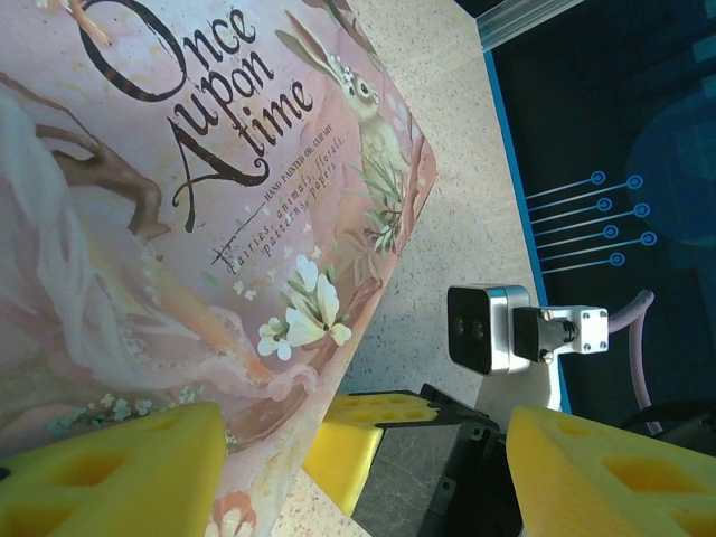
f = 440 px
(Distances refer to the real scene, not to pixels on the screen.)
Point [660, 118] to point [421, 225], how far? The distance separating point [660, 118] and point [421, 225] is roughly 38.6 cm.
Is point [367, 335] more remote from the camera than point [554, 96]? no
I want to know how far point [697, 110] is from the camera. The camera is separated from point [697, 110] by 50.9 cm.
Hey, which is nearer the camera, point [660, 118] or point [336, 222]? Looking at point [660, 118] and point [336, 222], what sits nearer the lens is point [336, 222].
the depth at point [421, 225]? Measured from the camera, point [421, 225] is 37.2 cm away.
how about point [446, 131], is it farther than 20 cm from the camera yes
How far would I have to move to get from point [697, 110] to point [367, 335] in a straight line? The Euclidean distance from point [697, 110] to point [367, 335] measures 50.7 cm.
What is the Euclidean distance between point [336, 222] and point [446, 131]? The distance of point [336, 222] from point [446, 131] is about 34.4 cm.
